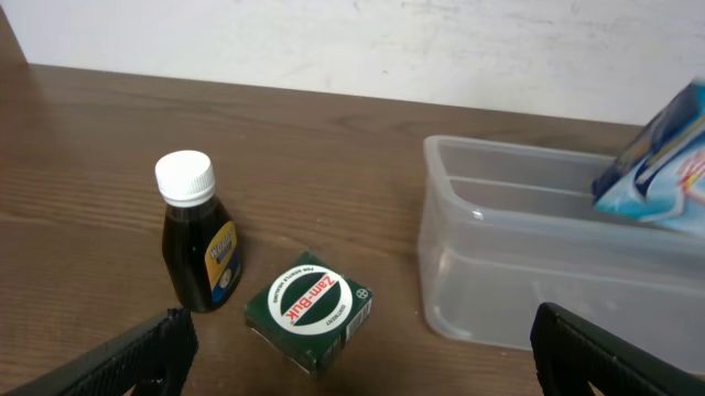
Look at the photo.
Question: If a banner gradually covered the image from the top down, which of the bottle near column 199, row 238 or the white cap near column 184, row 168 would be hidden first?
Answer: the white cap

Question: As seen from the camera, a string stretched from the white cap near column 184, row 168 to the gripper would run in which direction, left or right?
Answer: right

Question: From the wrist camera's view, if the gripper slides left, is it moving toward or away from the bottle near column 199, row 238?
Answer: toward

